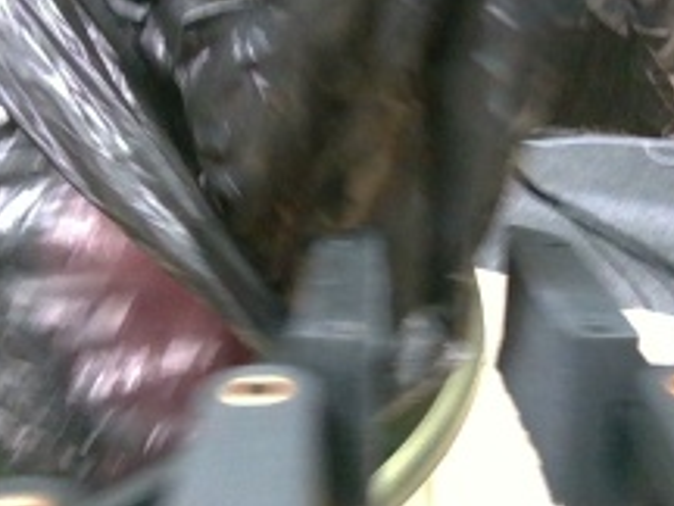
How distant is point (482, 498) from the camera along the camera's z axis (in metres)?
0.395

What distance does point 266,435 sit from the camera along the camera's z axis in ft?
0.211

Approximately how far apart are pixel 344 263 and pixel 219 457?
4.1 cm

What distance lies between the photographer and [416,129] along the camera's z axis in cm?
11.2

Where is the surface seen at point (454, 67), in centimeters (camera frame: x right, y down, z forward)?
(1.8, -2.8, 10.1)

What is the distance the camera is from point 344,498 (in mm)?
80

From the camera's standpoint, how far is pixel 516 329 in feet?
0.304

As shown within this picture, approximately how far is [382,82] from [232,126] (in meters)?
0.040

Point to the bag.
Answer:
(347, 98)

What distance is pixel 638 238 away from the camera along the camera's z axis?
1546 mm

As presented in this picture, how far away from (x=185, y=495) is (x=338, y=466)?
0.084 feet

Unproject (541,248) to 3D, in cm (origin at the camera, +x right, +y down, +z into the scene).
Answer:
(3.1, -0.1, 10.0)

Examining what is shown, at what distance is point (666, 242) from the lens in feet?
4.991

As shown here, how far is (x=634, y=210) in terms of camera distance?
5.378 feet
